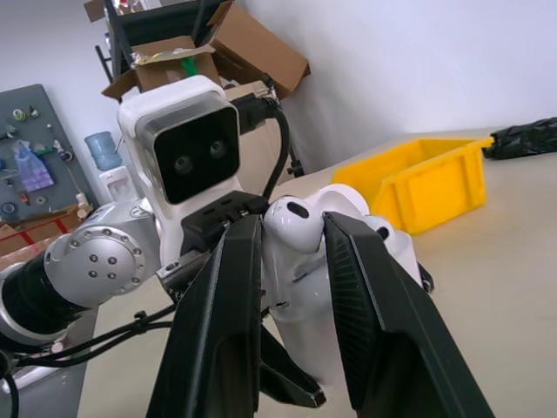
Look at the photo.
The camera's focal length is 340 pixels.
distance from camera to the single earbud @ 300,225?
Roughly 9.5 centimetres from the viewpoint.
So how far is the spot at 183,226 from the single earbud @ 300,225?
They're about 8.4 centimetres apart.
Are the camera and the spot at 392,183 separated by more than 70 centimetres? (Y/N)
N
Checking: how far is the spot at 391,282 from my camera right now?
Close to 6.6 centimetres.
Relative to the camera, is the spot at 93,288 farther off than the spot at 430,327? (Y/N)
Y
